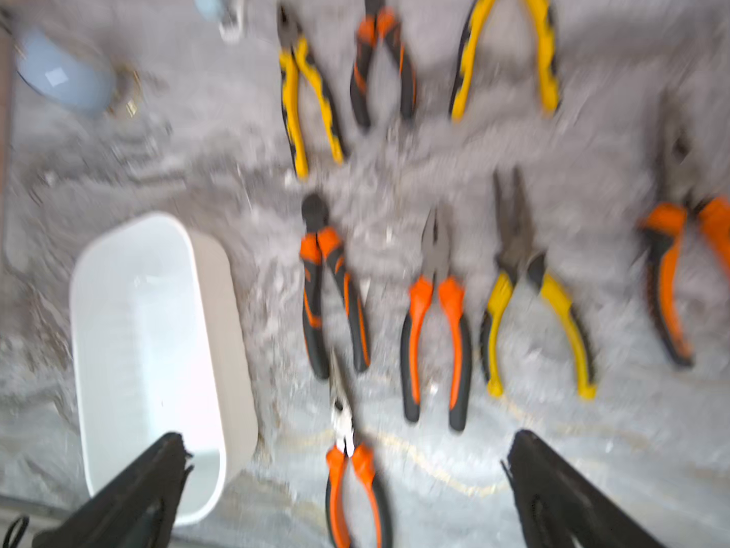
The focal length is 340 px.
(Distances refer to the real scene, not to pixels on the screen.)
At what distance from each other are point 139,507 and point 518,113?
1.033ft

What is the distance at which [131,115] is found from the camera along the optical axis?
419 mm

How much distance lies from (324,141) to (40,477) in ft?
1.77

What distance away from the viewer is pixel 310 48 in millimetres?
325

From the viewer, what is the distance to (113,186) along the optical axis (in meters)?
0.42

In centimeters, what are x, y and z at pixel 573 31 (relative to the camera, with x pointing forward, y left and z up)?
(26.7, -16.3, 17.7)

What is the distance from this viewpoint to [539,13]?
25.8 cm

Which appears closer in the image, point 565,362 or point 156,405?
point 565,362

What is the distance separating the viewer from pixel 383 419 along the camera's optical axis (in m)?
0.30

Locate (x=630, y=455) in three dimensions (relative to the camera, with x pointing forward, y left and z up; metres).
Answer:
(0.245, -0.180, -0.114)

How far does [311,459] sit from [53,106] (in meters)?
0.59

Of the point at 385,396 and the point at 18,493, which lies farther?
the point at 18,493

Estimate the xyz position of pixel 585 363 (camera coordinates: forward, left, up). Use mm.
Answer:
(245, -152, -57)

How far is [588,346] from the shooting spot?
0.25 meters

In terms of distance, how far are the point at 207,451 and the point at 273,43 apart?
40.4 centimetres

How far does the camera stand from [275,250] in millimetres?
341

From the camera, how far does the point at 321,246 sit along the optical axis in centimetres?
30.5

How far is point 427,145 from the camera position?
0.30 m

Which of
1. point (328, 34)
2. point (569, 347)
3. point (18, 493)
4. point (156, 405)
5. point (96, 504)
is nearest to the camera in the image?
point (96, 504)

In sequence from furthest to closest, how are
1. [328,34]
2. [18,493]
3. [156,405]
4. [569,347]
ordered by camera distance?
[18,493] → [156,405] → [328,34] → [569,347]

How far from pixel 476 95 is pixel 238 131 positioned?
0.806 feet

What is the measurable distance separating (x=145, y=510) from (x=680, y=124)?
0.35 meters

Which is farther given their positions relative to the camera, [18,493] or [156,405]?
[18,493]
